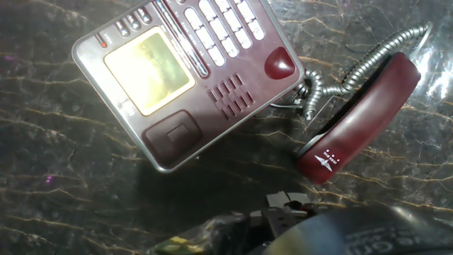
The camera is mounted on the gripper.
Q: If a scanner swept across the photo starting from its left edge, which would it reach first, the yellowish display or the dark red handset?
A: The yellowish display.
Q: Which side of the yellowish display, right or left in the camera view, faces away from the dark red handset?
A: Left.
